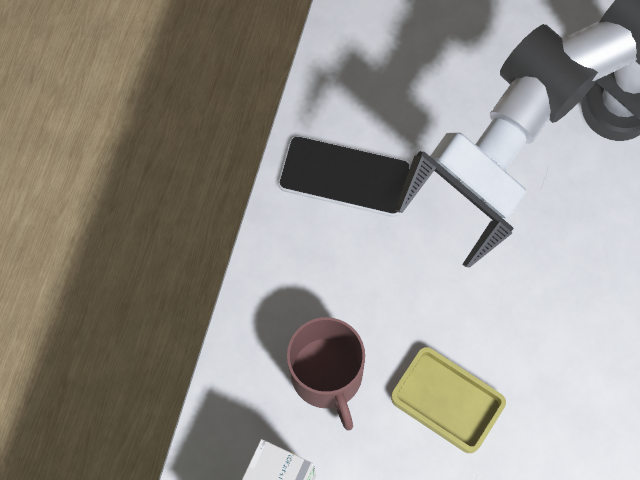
i need the depth for the mug seen at x=327, y=364
(A) 1.25 m
(B) 1.96 m
Answer: A
i need the depth for the tray seen at x=448, y=400
(A) 1.23 m
(B) 0.80 m
Answer: A
i need the depth for the phone seen at x=343, y=175
(A) 0.92 m
(B) 1.31 m
Answer: B
